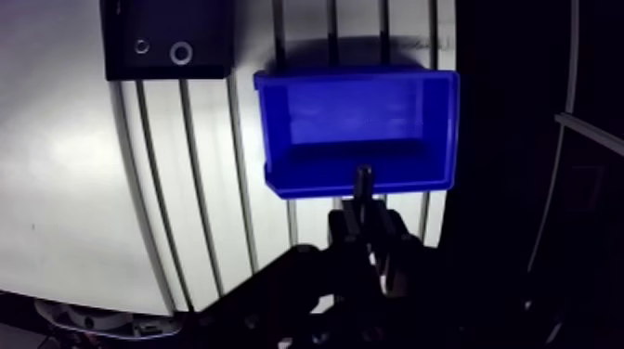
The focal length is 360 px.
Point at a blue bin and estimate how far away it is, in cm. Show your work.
Location: (349, 119)
Endpoints: (263, 135), (456, 129)
Size in pixels = sqrt((456 - 263)**2 + (135 - 129)**2) = 193 px
Actual size ~ 17.0 cm
Distance from the camera = focal length * actual size / size in pixels = 360 * 17.0 / 193 = 31.7 cm
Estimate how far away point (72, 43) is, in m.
0.31
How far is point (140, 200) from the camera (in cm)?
38.9
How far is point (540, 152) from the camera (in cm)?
132.6
